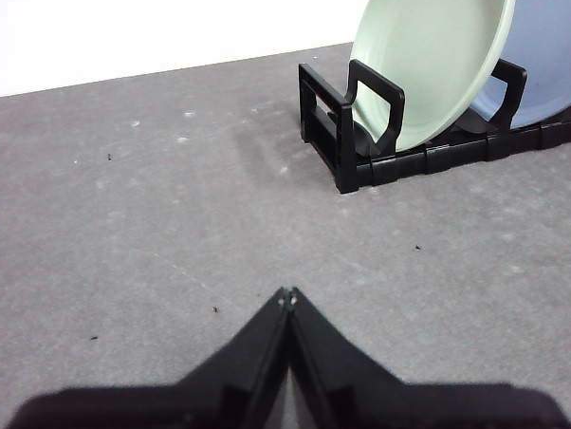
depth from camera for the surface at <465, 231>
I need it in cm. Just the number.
31.4
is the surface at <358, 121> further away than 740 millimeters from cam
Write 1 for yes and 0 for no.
0
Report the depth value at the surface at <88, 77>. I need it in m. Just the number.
0.661
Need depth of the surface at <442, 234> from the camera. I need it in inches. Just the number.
12.3
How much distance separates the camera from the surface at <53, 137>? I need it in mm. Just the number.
502
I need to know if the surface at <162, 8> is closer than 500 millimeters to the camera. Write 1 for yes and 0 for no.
0
